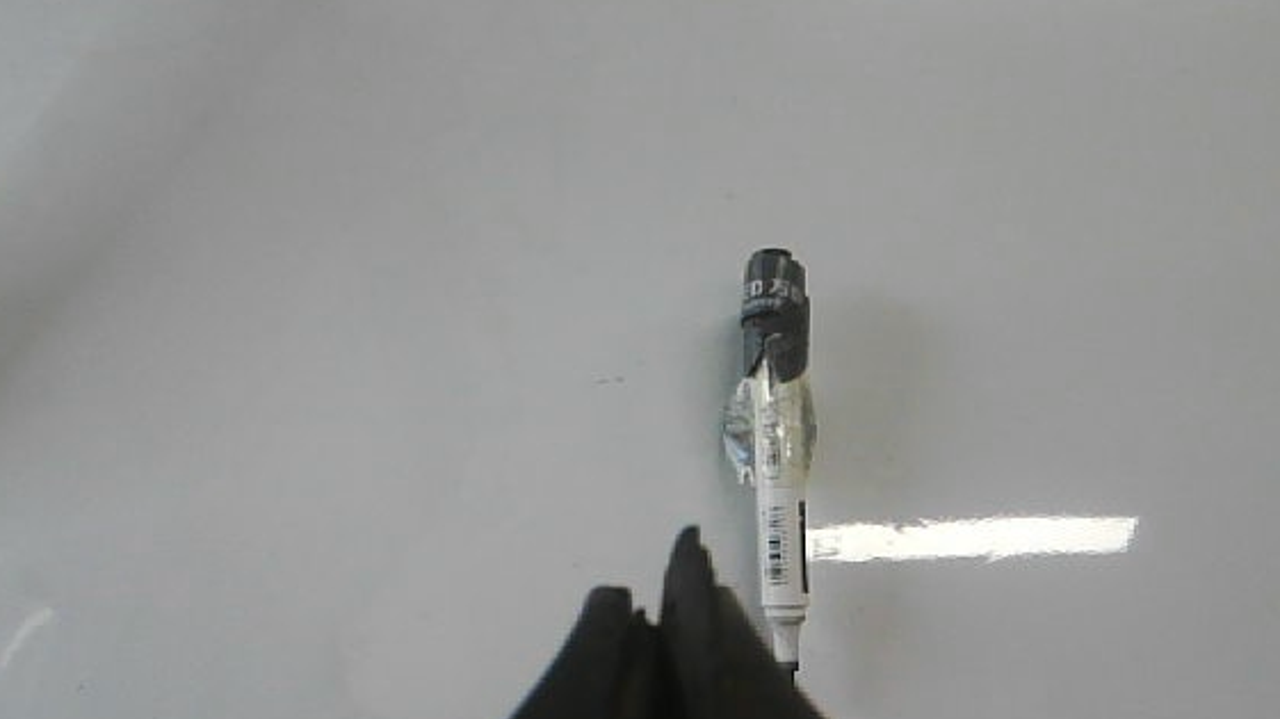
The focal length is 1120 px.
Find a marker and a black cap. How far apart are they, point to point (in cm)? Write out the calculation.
Marker: pixel (767, 414), depth ≈ 34.1 cm
Black cap: pixel (779, 307), depth ≈ 34.2 cm
Gap in the image plane ≈ 3.3 cm
Depth gap = 34.2 − 34.1 = 0.1 cm
Distance = √(gap in the image plane² + depth gap²) = √(3.3² + 0.1²) = 3.3 cm
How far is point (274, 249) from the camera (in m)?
0.384
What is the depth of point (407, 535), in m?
0.364
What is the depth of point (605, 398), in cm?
37.0
